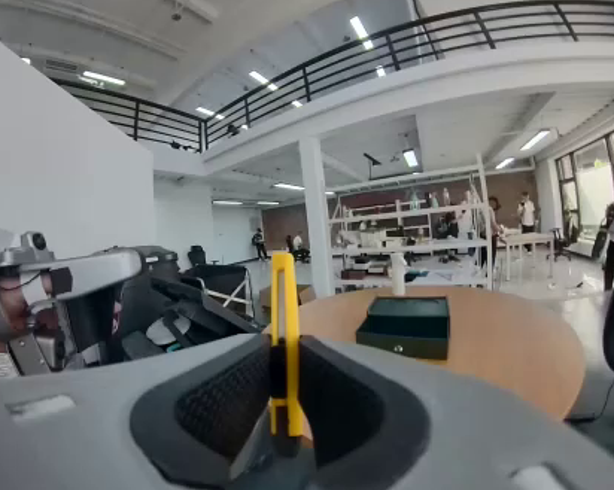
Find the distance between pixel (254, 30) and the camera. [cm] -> 312.7 centimetres.
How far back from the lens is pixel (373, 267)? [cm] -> 317.7 centimetres.
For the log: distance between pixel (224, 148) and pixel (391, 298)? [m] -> 3.744 metres.
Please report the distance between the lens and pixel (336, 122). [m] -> 2.652 metres.
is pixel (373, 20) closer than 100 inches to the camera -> No.
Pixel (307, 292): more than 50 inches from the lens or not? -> Yes.
